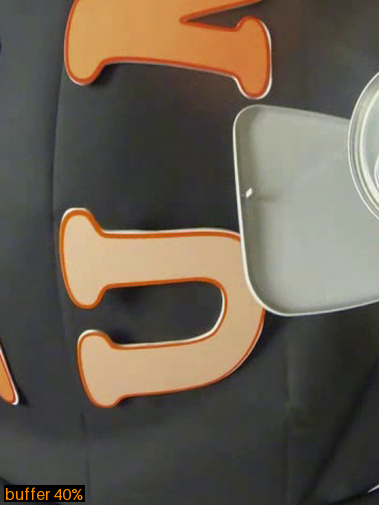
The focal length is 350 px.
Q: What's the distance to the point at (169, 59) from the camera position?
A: 38.3 cm
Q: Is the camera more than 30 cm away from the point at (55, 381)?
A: Yes
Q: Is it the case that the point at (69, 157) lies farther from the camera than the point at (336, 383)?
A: No
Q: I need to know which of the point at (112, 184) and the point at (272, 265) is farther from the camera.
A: The point at (112, 184)
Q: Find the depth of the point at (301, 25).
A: 40.1 cm
